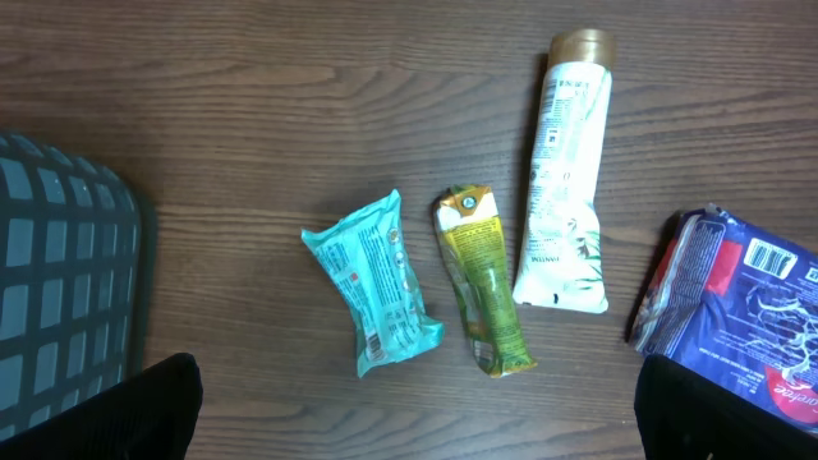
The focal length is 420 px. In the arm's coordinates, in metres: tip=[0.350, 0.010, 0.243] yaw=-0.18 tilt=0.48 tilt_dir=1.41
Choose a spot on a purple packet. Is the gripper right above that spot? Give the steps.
Purple packet: pixel (740, 307)
Spot straight below the gripper: (412, 282)
Gap right in the picture ≈ 0.226 m
Gap up in the picture ≈ -0.011 m
Picture right, in the arm's axes = (cos(yaw), sin(yaw)) = (cos(-0.18), sin(-0.18)) = (0.984, -0.179)
Picture up, in the arm's axes = (-sin(yaw), cos(yaw)) = (0.179, 0.984)
Move = gap right * picture right + gap up * picture up = 0.226 * (0.984, -0.179) + (-0.011) * (0.179, 0.984) = (0.220, -0.051) m
Goal = tip + move = (0.350, 0.010) + (0.220, -0.051) = (0.570, -0.041) m
Length of the move = sqrt(0.220^2 + (-0.051)^2) = 0.226 m
Lined up (within 0.02 m)? 0.226 >= 0.02, so no
